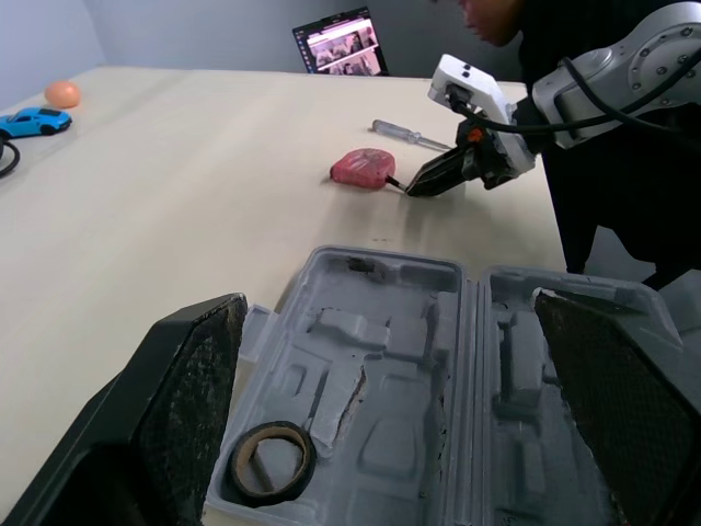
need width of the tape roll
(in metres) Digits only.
0.043
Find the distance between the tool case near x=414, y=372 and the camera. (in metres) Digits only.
0.260
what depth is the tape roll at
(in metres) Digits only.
0.227
